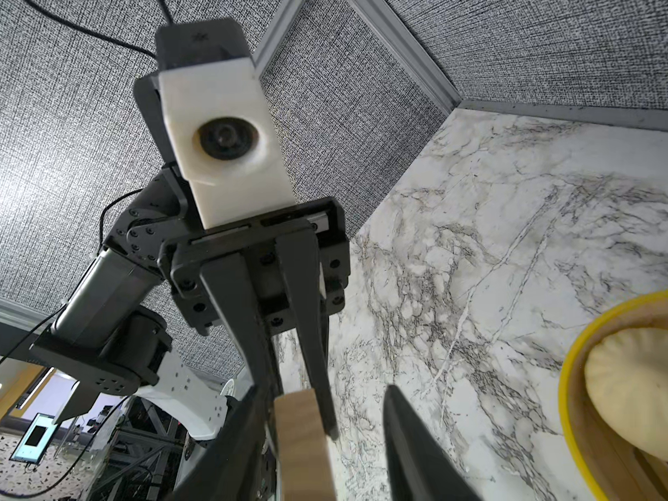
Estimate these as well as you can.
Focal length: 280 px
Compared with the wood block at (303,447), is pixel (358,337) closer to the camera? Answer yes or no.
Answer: No.
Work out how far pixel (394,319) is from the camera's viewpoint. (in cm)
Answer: 47.7
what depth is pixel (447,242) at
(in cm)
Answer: 46.4
